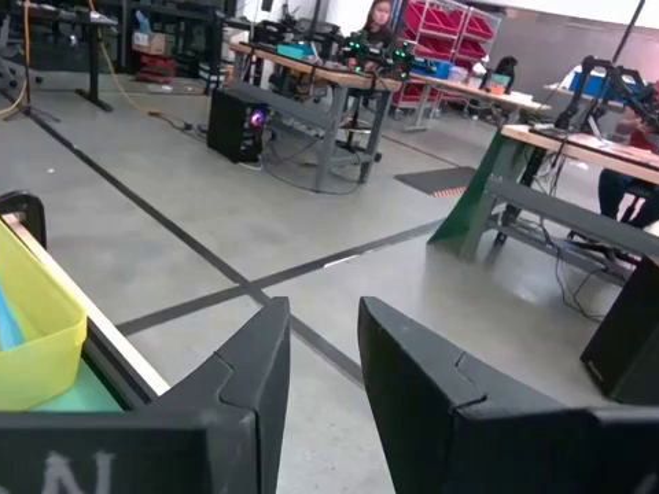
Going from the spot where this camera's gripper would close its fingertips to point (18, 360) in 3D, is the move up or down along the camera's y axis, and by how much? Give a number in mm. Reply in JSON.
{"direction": "down", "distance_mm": 61}

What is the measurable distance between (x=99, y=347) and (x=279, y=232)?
2200 mm

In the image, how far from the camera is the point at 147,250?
2.066m

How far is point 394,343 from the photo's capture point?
84 millimetres

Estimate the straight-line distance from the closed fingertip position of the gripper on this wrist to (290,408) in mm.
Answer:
1441

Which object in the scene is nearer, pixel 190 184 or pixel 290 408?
pixel 290 408

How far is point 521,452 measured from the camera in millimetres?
51

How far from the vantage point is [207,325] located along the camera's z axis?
1702 millimetres

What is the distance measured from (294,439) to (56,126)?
3.159 m

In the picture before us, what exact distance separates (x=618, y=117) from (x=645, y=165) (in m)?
0.870

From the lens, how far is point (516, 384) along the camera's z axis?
6.9 centimetres

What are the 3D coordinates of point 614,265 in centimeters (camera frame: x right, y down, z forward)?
(160.0, 10.3, 264.5)

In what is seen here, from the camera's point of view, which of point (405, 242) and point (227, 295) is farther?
point (405, 242)

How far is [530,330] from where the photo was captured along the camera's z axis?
7.385 ft

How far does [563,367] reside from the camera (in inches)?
80.21

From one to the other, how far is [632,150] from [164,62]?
469.6cm

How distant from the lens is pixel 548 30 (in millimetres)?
5341

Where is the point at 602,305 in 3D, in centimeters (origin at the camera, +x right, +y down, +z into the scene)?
(151.4, 32.5, 261.5)

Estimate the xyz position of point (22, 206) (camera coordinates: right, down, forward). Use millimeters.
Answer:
(-377, -50, 512)

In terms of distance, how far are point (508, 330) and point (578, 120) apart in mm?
1370

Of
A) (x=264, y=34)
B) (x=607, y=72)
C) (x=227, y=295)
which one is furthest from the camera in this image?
(x=264, y=34)

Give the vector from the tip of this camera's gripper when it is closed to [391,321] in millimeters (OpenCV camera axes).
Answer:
(12, -2, -18)

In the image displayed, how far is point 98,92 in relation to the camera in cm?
430.3

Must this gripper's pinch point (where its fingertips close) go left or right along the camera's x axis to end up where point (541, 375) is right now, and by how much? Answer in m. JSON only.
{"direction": "right", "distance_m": 0.885}

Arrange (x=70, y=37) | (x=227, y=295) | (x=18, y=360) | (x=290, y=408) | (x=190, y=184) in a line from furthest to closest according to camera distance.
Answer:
1. (x=70, y=37)
2. (x=190, y=184)
3. (x=227, y=295)
4. (x=290, y=408)
5. (x=18, y=360)

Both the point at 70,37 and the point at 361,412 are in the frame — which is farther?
the point at 70,37

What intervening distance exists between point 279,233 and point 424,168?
2.341 m
